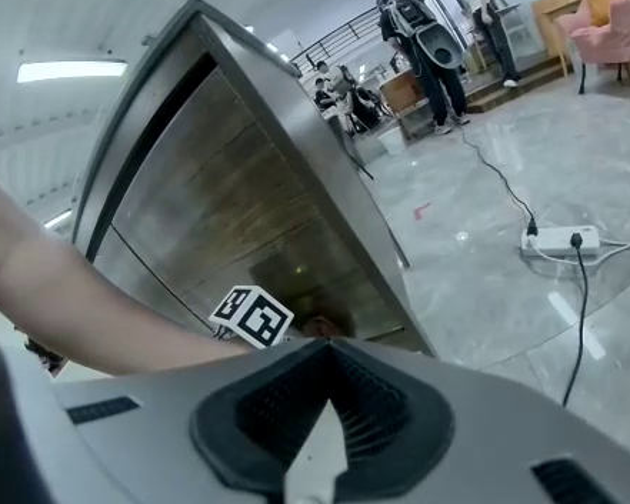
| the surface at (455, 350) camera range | 43.2 cm |
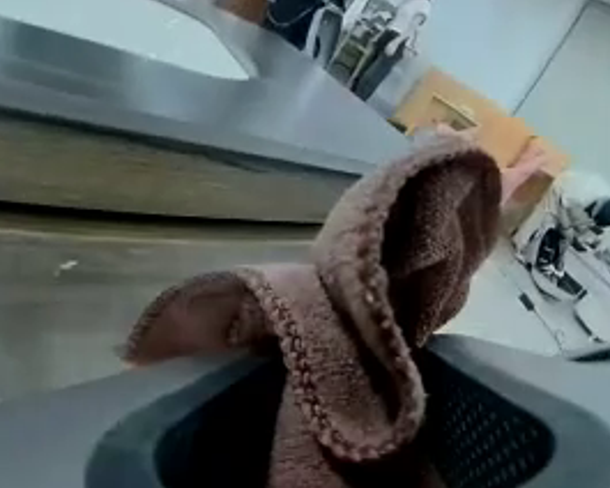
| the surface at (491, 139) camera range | 258.9 cm |
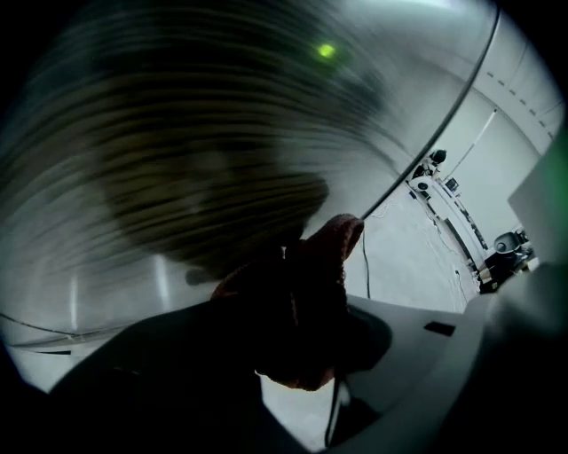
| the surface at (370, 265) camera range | 46.8 cm |
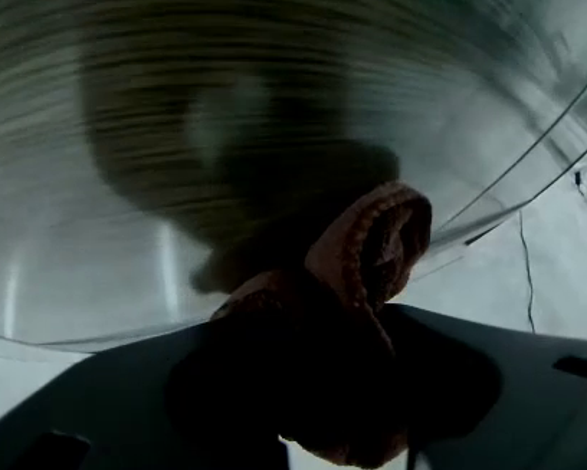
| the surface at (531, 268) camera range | 47.0 cm |
